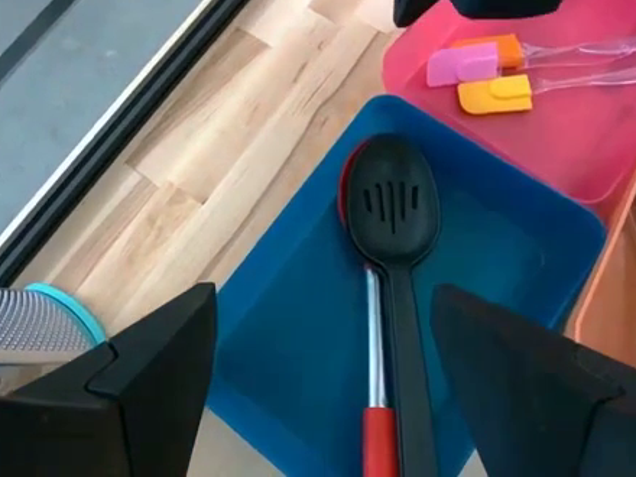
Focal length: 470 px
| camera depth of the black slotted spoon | 35.8 cm |
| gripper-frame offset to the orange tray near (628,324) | Right 24.5 cm, down 13.4 cm, forward 20.1 cm |
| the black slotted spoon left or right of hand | Right |
